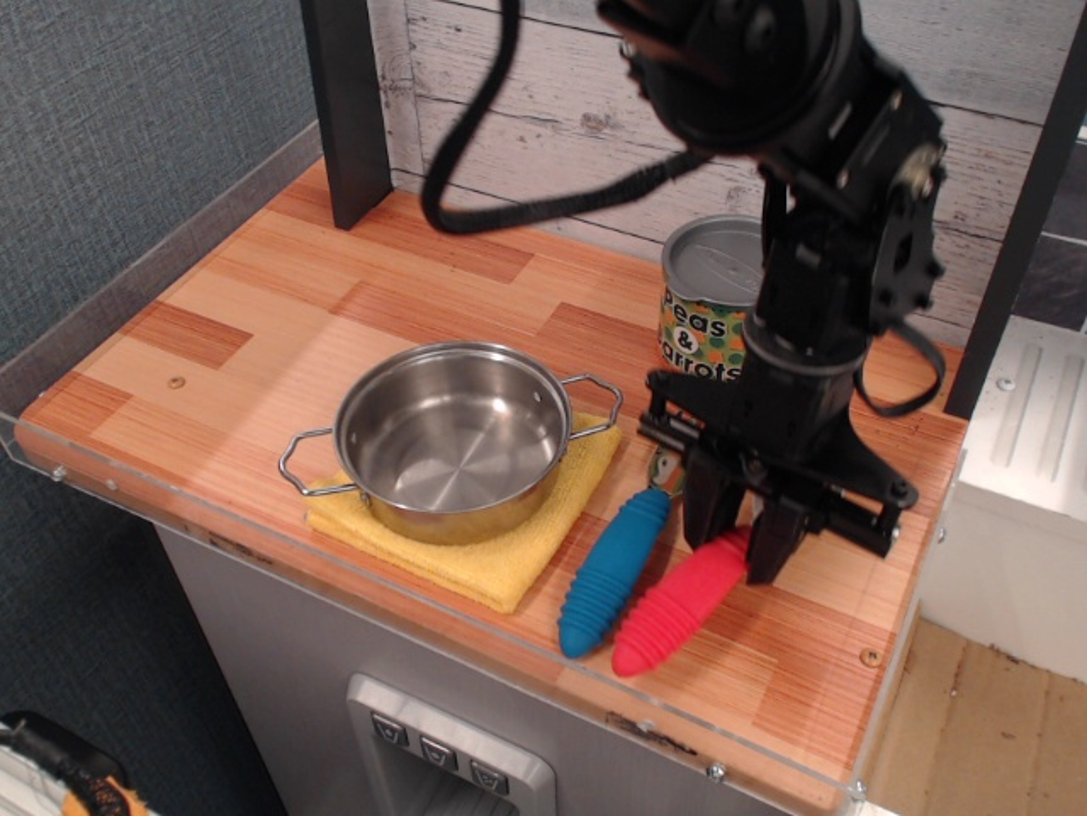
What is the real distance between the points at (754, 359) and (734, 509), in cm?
9.8
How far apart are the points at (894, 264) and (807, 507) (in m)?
0.098
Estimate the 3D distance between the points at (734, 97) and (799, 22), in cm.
1.9
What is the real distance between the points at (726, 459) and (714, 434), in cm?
1.0
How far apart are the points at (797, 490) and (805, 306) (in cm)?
7.7
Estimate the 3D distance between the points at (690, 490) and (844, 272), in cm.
11.4
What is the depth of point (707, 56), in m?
0.197
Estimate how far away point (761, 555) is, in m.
0.380
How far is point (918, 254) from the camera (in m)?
0.303
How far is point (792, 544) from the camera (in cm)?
36.7
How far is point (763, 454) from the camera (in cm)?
35.4
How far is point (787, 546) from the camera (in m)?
0.369
